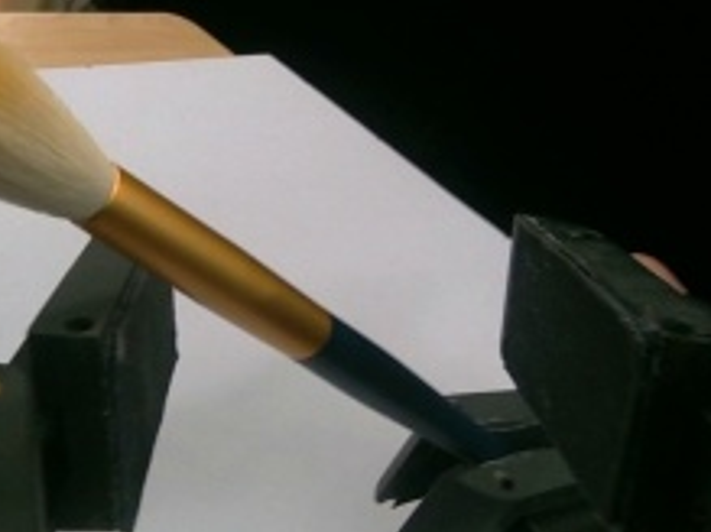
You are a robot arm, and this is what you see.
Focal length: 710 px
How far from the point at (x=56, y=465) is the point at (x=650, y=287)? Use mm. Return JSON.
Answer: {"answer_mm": 69}
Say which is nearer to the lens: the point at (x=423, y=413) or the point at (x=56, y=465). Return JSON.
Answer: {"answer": "point at (x=56, y=465)"}
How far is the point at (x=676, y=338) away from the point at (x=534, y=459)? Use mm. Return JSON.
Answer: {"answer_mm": 75}
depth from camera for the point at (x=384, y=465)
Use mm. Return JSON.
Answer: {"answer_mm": 298}
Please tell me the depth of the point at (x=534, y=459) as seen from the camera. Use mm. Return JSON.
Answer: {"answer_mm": 144}
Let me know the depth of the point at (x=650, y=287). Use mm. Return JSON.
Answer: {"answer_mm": 85}
